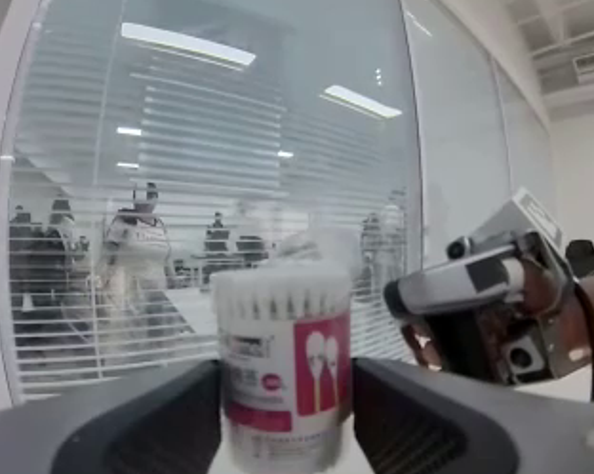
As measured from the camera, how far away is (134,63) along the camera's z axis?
17.20 inches

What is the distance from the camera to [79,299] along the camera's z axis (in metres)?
0.407

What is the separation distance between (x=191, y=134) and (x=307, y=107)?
296 millimetres

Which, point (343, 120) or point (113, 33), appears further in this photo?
point (343, 120)

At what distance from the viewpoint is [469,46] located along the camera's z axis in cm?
127.3

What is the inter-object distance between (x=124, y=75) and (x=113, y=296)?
405 mm

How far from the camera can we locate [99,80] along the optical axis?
1.331ft

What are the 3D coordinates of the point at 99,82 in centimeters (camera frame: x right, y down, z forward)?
(-35.0, -27.6, 40.6)

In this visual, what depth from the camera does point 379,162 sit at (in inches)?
31.35

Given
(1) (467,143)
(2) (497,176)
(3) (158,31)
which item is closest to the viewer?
(3) (158,31)

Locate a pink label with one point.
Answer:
(286, 370)

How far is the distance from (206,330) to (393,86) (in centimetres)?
88.0

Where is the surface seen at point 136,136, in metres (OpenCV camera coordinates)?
(-0.287, -0.181, 0.452)

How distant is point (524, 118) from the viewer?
72.66 inches

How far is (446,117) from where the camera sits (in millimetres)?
1027

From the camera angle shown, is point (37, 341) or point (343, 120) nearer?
point (37, 341)

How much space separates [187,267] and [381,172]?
585 mm

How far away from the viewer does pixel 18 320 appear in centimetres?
34.6
